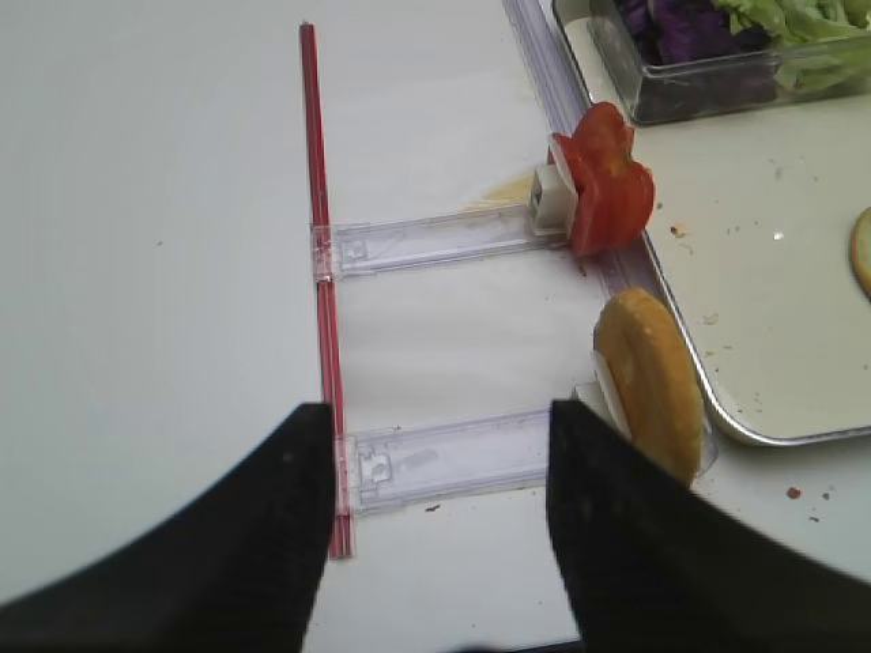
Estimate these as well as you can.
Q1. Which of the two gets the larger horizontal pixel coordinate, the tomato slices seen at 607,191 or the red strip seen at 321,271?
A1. The tomato slices

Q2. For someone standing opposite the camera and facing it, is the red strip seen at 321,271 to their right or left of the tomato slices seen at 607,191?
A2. Right

